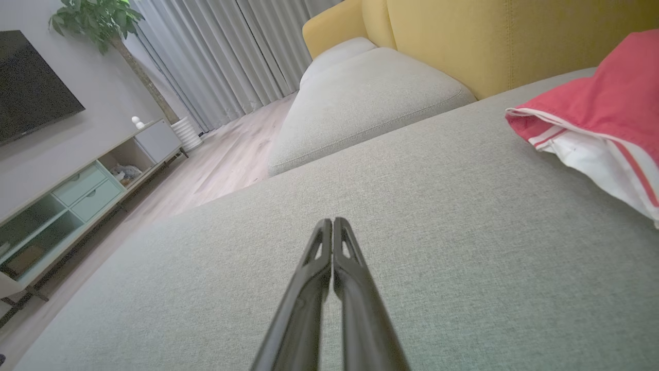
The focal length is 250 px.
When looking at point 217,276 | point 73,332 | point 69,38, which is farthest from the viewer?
point 69,38

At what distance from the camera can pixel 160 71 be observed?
10.969 feet

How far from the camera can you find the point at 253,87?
137.60 inches

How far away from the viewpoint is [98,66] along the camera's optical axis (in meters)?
2.49

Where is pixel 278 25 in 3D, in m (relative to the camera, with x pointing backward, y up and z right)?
(-3.079, 2.231, -0.636)

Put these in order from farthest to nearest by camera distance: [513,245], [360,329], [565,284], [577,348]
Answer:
1. [513,245]
2. [565,284]
3. [577,348]
4. [360,329]

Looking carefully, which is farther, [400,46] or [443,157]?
[400,46]

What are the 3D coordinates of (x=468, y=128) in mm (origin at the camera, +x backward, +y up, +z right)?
(-335, 105, 185)

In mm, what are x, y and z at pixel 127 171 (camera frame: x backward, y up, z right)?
(-2330, 325, -1889)

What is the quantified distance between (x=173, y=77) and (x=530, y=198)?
4.31m

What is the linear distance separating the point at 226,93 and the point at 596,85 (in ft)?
13.18

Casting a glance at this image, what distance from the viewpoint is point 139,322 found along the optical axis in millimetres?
300

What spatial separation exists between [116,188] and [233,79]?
7.092 feet

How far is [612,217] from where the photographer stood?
0.17 m

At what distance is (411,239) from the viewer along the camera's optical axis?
226mm

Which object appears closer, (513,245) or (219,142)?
(513,245)

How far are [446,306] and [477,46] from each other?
1.923 ft

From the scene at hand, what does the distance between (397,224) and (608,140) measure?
163 millimetres

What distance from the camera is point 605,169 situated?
169 mm

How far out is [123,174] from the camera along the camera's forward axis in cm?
227.4

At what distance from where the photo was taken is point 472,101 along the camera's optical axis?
0.56m

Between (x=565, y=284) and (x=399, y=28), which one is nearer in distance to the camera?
(x=565, y=284)

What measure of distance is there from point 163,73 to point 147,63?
21.9 centimetres
